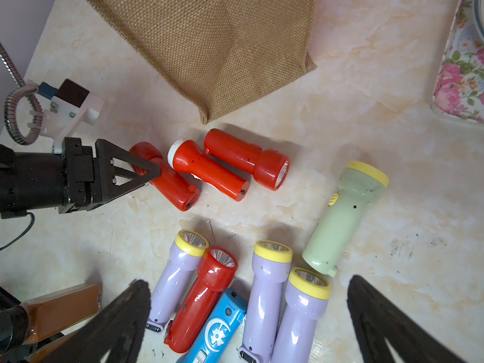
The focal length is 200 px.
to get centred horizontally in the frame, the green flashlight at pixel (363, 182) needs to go left.
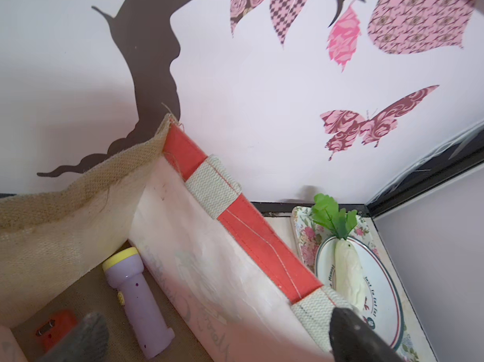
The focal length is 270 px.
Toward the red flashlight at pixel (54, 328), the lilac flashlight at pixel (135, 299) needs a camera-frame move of 74 mm to the left, 13 mm down and 36 mm back.
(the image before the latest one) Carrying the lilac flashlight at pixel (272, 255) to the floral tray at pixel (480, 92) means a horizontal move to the right in the frame.
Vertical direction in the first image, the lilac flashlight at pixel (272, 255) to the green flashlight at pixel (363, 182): up.
